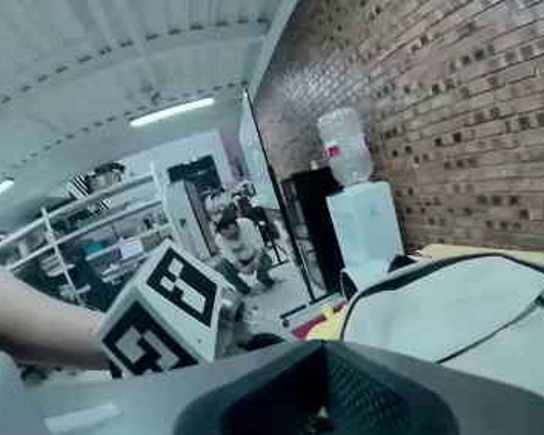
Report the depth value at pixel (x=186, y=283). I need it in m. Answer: 0.159 m
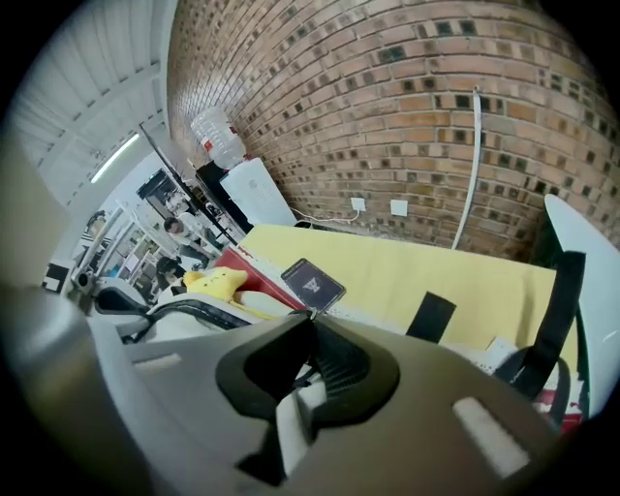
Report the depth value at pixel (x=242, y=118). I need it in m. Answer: 0.808 m
